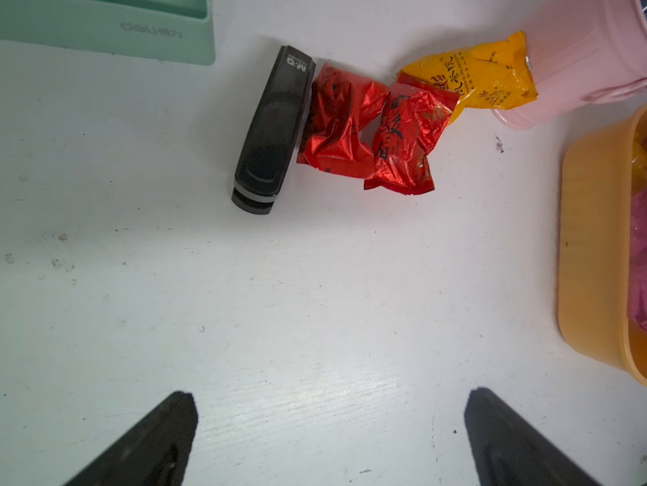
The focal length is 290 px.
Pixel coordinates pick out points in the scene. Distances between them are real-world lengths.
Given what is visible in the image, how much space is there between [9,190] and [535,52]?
0.38m

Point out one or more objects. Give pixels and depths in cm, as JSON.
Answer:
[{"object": "black stapler", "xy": [272, 133], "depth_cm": 17.9}]

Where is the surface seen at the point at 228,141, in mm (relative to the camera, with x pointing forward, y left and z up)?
(210, 68, 68)

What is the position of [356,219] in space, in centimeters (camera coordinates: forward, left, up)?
(23.7, -2.8, 1.9)

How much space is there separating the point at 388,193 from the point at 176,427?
0.21 meters

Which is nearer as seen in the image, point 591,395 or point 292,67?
point 292,67

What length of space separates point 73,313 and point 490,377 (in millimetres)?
339

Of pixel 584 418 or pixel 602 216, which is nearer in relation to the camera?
pixel 602 216

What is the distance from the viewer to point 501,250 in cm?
28.1

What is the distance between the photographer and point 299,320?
223 millimetres

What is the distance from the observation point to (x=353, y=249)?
0.24 meters

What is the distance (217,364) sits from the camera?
0.21 m

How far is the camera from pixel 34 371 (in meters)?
0.18

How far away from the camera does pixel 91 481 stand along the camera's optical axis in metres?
0.06

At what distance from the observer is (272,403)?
21.6cm

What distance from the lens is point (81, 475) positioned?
6.5 centimetres

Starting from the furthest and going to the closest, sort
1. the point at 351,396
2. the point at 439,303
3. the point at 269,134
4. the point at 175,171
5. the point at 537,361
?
1. the point at 537,361
2. the point at 439,303
3. the point at 351,396
4. the point at 175,171
5. the point at 269,134

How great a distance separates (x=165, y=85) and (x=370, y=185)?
15.6 centimetres
